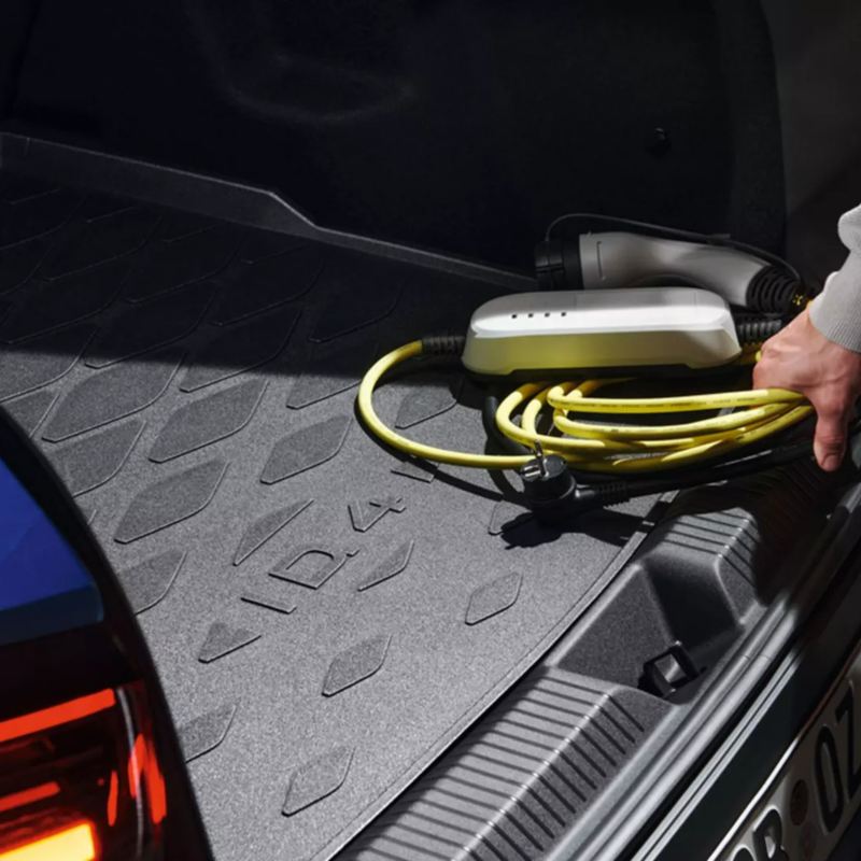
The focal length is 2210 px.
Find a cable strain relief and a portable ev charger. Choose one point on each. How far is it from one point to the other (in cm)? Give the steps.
Cable strain relief: at (776, 293), depth ≈ 198.7 cm
Portable ev charger: at (601, 330), depth ≈ 196.6 cm
Gap in the image plane ≈ 16.3 cm
Depth gap = 198.7 - 196.6 = 2.1 cm
Straight-line distance = √(gap in the image plane² + depth gap²) = √(16.3² + 2.1²) = 16.4 cm
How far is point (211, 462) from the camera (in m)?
2.004
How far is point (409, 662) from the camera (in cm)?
174.9
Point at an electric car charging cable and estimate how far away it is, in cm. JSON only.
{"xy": [590, 434], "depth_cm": 188.6}
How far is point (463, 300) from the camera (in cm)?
217.9
